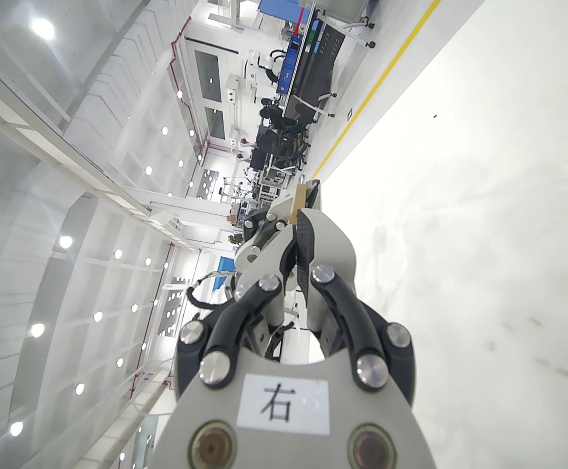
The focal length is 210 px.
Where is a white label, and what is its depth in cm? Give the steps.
Pixel: (273, 403)
Opposite edges: (240, 400), (328, 408)
Size in the image = √((328 - 240)² + (408 - 400)²) = 88 px
Physical size ≈ 2.2 cm
Distance = focal length · physical size / size in the image = 210 · 2.2 / 88 = 5.3 cm
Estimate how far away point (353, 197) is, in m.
0.434
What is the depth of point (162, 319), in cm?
538.0
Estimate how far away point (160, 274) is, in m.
5.653
